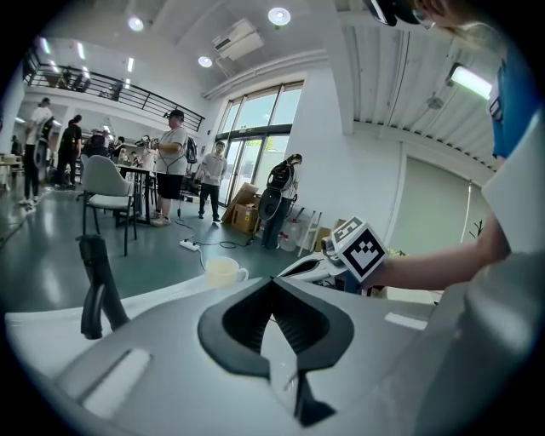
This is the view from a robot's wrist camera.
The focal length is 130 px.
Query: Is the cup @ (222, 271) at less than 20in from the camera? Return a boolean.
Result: True
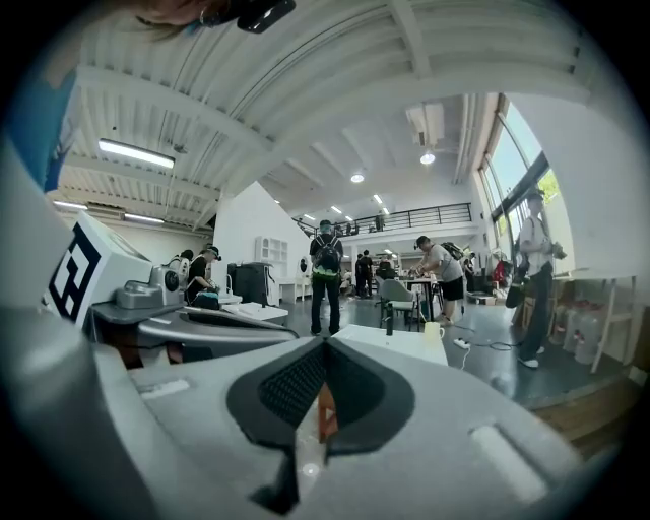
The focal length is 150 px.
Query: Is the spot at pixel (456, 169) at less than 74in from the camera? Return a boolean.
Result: False
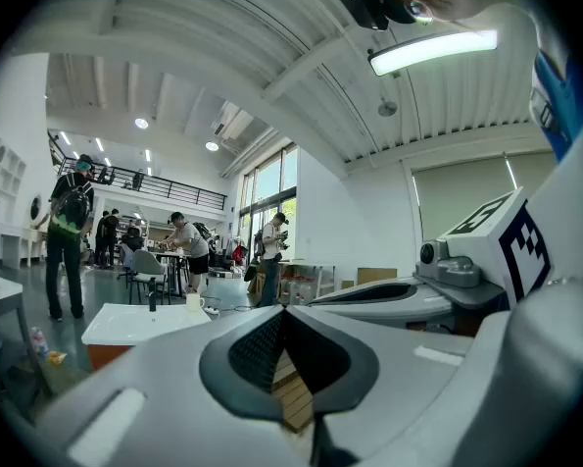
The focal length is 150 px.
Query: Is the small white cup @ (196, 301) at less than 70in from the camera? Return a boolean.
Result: True
